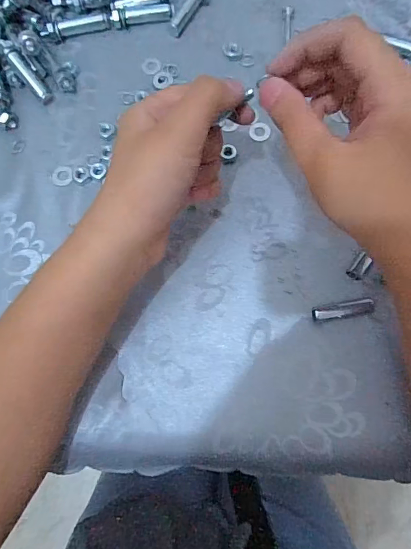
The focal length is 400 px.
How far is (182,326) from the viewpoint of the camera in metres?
0.27

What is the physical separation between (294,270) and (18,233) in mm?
203

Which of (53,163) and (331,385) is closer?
(331,385)

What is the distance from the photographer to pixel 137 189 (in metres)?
0.20

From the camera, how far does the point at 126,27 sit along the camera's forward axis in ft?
1.11

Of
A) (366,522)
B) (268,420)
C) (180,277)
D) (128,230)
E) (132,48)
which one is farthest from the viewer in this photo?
(366,522)

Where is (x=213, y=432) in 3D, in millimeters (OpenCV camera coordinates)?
(5, 101, 254)

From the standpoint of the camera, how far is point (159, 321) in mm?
271

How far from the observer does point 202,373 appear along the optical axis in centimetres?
26.2

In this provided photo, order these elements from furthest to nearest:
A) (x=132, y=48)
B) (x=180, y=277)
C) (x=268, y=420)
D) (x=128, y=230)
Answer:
(x=132, y=48)
(x=180, y=277)
(x=268, y=420)
(x=128, y=230)

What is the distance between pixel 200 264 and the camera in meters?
0.28

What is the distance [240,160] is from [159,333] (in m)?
0.14

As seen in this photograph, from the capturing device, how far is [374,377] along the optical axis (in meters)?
0.26

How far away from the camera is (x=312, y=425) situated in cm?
25.2

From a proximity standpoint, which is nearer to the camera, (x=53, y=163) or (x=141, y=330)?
(x=141, y=330)

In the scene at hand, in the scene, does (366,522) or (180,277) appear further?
(366,522)

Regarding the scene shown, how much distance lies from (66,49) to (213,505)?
48.6 centimetres

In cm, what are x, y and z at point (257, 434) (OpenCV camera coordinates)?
(3.3, 10.2, 25.3)

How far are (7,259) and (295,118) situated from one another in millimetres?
218

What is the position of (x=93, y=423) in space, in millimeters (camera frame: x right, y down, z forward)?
(-72, 96, 255)

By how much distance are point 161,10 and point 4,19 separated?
0.416 ft

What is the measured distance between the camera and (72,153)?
30.8 cm

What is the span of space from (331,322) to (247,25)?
25.8cm
